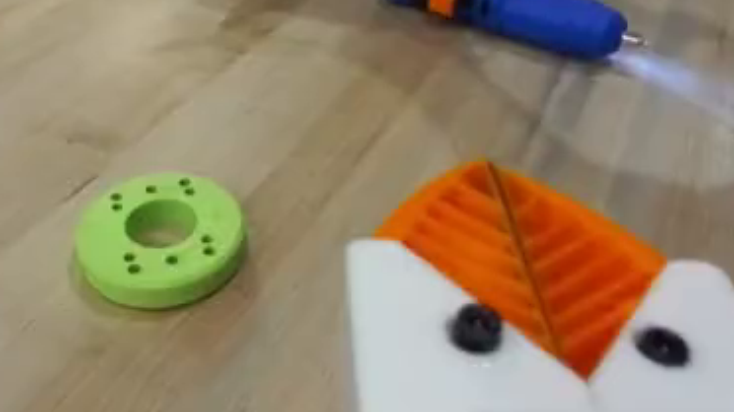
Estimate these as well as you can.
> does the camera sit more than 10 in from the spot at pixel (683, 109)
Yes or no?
yes
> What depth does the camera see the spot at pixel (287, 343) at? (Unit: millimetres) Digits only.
351
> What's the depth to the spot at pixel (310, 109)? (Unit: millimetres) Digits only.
501
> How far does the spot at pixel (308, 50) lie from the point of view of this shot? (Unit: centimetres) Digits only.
56.2
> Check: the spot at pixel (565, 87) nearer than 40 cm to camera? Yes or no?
no
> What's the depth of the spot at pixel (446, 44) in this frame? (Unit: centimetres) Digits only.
58.6
